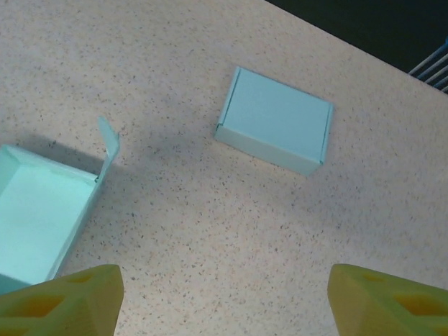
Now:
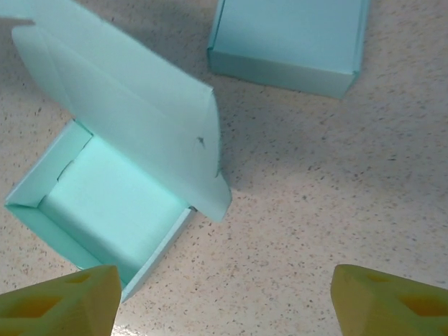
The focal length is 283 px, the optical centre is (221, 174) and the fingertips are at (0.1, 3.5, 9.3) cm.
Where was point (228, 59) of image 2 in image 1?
[231, 134]
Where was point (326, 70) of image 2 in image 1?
[301, 156]
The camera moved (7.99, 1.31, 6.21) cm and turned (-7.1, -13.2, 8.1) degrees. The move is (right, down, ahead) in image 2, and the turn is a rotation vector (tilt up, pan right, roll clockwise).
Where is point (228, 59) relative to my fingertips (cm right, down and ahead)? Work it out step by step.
In image 1: (231, 134)
Lens distortion: small
Corrected for the turn = (231, 134) rotated by (7.1, 13.2, -8.1) degrees = (290, 89)
Shift in x = 290 - 228 = 62 px
Pixels from centre = 290 - 221 = 69 px
Depth = (focal length * move right - pixels from centre * move ahead) / shift = (283 * 7.99 - 69 * 6.21) / 62 = (2261.17 - 428.49) / 62 = 1832.68 / 62 = 29.6 cm
Right of the camera = (x - centre x) * depth / focal length = (228 - 221) * 29.6 / 283 = 0.7 cm
Down from the camera = (y - centre y) * depth / focal length = (59 - 174) * 29.6 / 283 = -12.0 cm
From the fingertips = (right, down, depth) - fingertips = (0.7, -12.0, 29.6) - (0.1, 3.5, 9.3) = (0.6, -15.5, 20.3) cm
Is that point where the fingertips would close? no
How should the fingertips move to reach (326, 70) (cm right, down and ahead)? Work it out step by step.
In image 1: (301, 156)
Lens distortion: small
Corrected for the turn = (301, 156) rotated by (7.1, 13.2, -8.1) degrees = (373, 99)
Shift in x = 373 - 326 = 47 px
Pixels from centre = 373 - 221 = 152 px
Depth = (focal length * move right - pixels from centre * move ahead) / shift = (283 * 7.99 - 152 * 6.21) / 47 = (2261.17 - 943.92) / 47 = 1317.25 / 47 = 28.0 cm
Right of the camera = (x - centre x) * depth / focal length = (326 - 221) * 28.0 / 283 = 10.4 cm
Down from the camera = (y - centre y) * depth / focal length = (70 - 174) * 28.0 / 283 = -10.3 cm
From the fingertips = (right, down, depth) - fingertips = (10.4, -10.3, 28.0) - (0.1, 3.5, 9.3) = (10.3, -13.8, 18.7) cm
Is that point where the fingertips would close? no
